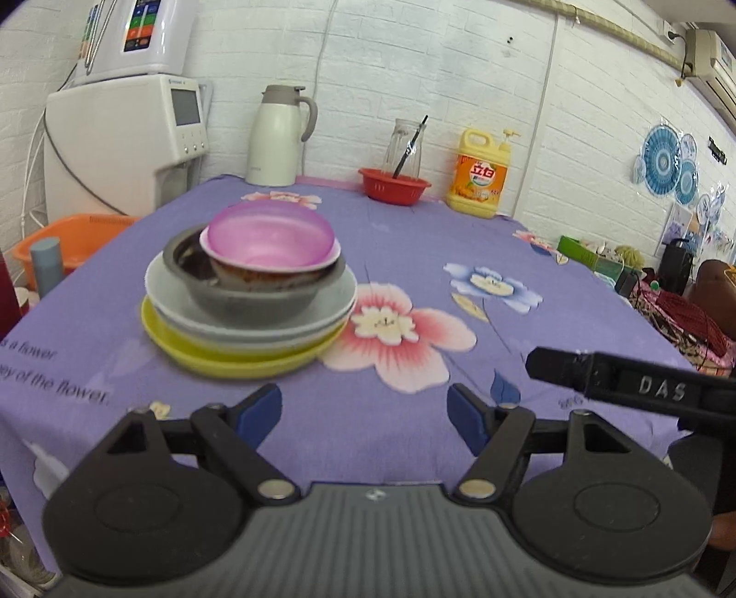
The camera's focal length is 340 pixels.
the spot at column 452, row 399 camera distance: 0.137 metres
viewer distance to the spot at column 411, row 89: 0.812 metres
straight-line distance the spot at column 568, row 214 to the spot at column 431, row 63: 0.693 metres
the spot at column 568, row 214 vs the spot at column 431, row 63 farther: The spot at column 568, row 214
distance from camera to the spot at column 180, row 429: 0.083 metres
